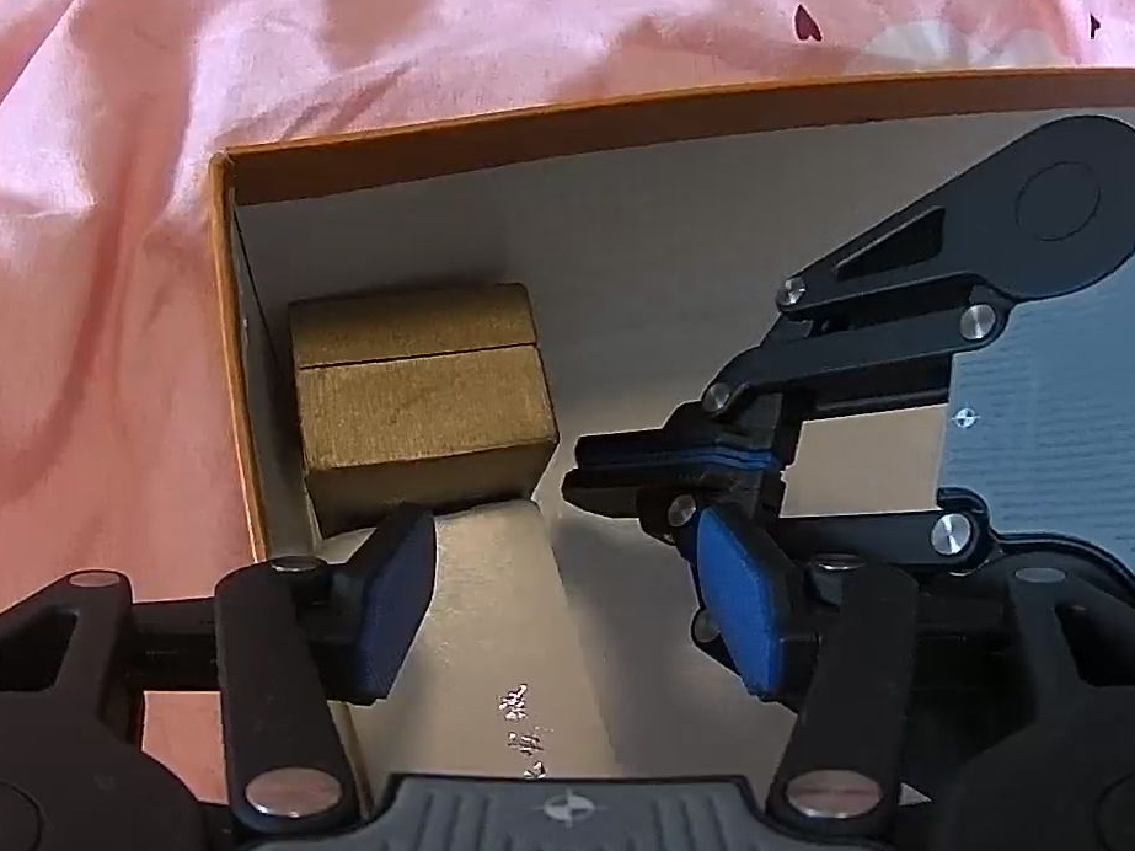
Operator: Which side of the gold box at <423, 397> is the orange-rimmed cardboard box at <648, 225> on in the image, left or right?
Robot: Right.
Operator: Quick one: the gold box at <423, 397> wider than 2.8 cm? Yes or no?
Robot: Yes.
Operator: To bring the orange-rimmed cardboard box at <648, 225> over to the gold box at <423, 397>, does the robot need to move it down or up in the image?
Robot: Down.
